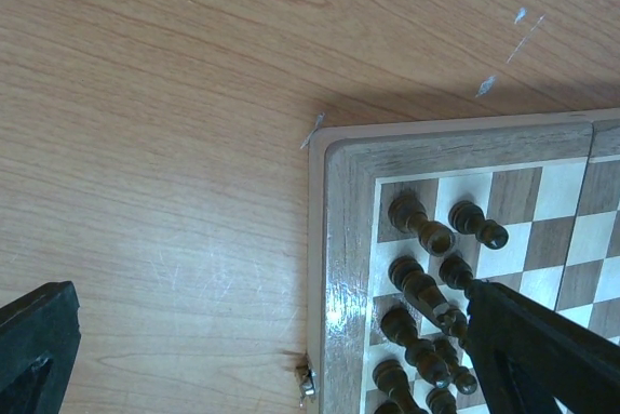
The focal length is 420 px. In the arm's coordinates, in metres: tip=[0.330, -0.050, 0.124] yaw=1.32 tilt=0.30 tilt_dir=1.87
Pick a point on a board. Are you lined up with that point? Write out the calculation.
Board: pixel (541, 173)
Where the gripper would land: (213, 167)
Offset right in the image ≈ 0.163 m
Offset up in the image ≈ -0.008 m
Image right, in the arm's axes = (cos(yaw), sin(yaw)) = (cos(1.32), sin(1.32)) = (0.248, 0.969)
Image up, in the arm's axes = (-sin(yaw), cos(yaw)) = (-0.969, 0.248)
Move = offset right × image right + offset up × image up = 0.163 × (0.248, 0.969) + (-0.008) × (-0.969, 0.248) = (0.048, 0.156) m
New position = tip + move = (0.330, -0.050) + (0.048, 0.156) = (0.378, 0.106) m
Distance to move = √(0.048² + 0.156²) = 0.163 m
Lined up (within 0.02 m)? 0.163 ≥ 0.02, so no
